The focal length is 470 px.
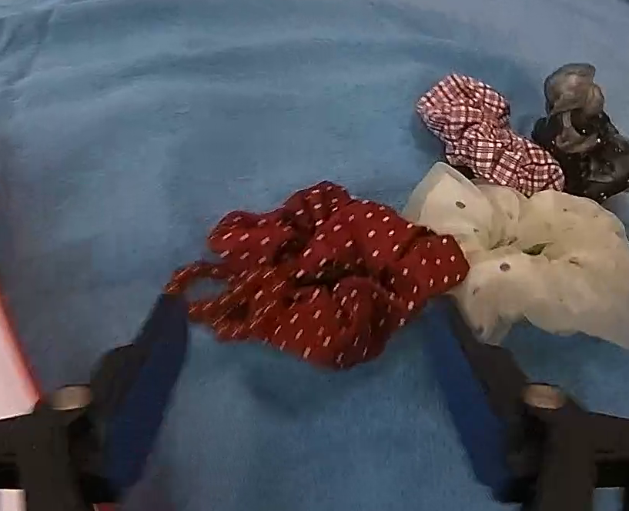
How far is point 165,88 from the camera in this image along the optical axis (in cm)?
26.4

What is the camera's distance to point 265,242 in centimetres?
18.2

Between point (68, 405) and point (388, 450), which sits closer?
point (68, 405)

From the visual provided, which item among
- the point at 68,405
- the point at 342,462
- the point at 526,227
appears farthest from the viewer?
the point at 526,227

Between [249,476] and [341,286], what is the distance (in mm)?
75

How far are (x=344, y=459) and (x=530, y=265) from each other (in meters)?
0.10

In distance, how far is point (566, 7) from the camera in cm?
45.0

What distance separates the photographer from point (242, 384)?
6.82 inches

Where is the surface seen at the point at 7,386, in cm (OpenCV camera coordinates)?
(-11.7, 5.6, 15.0)

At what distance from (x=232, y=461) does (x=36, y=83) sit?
0.26 meters

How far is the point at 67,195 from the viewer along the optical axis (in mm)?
212

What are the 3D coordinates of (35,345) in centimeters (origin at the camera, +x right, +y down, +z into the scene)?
(-11.2, 4.1, 16.6)

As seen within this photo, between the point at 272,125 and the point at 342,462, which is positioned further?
the point at 272,125

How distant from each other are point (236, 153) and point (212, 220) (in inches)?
1.81

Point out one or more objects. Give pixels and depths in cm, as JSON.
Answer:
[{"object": "red dotted scrunchie", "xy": [336, 273], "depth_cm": 17.1}, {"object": "blue blanket", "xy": [235, 65], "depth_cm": 28.5}, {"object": "cream scrunchie", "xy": [550, 265], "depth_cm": 16.8}]

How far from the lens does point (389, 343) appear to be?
0.19 m

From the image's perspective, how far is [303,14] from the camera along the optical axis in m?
0.34

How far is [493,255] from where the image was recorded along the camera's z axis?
0.17 meters
